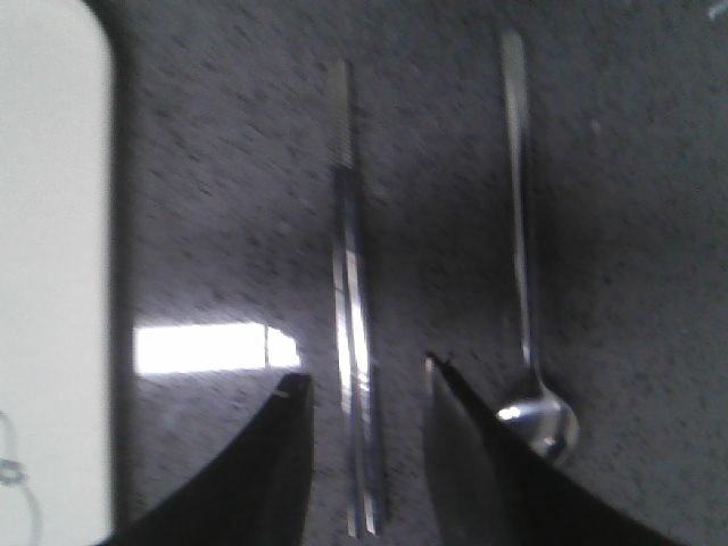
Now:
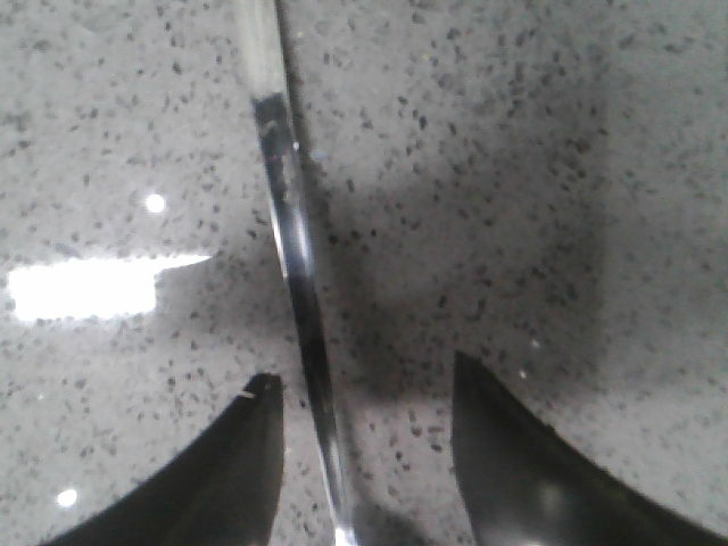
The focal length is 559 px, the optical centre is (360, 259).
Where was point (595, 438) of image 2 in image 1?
[700, 332]
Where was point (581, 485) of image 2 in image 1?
on the gripper
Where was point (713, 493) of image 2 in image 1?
out of view
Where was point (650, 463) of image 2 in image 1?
out of view
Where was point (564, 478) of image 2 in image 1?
on the gripper
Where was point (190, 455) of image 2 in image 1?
on the gripper
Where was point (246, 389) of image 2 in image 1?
on the gripper
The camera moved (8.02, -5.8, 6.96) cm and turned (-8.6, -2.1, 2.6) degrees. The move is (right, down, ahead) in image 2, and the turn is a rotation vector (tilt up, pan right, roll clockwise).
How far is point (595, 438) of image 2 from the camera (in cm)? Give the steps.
Same point in image 1: (700, 332)
Lens distortion: small
With the camera's turn undone = (700, 332) rotated by (8.6, 2.1, -2.6) degrees = (728, 232)
Shift in y = 232 - 438 = -206 px
Pixels from centre = 232 - 259 = -27 px
Depth = (focal length * move down - pixels from centre * move ahead) / shift = (559 * (-5.8) - (-27) * 6.96) / (-206) = (-3242.2 - (-187.92)) / (-206) = -3054.28 / (-206) = 14.8 cm
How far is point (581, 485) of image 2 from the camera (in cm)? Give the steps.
Same point in image 1: it moves with the camera, so can't triangulate
Estimated depth: about 7.2 cm
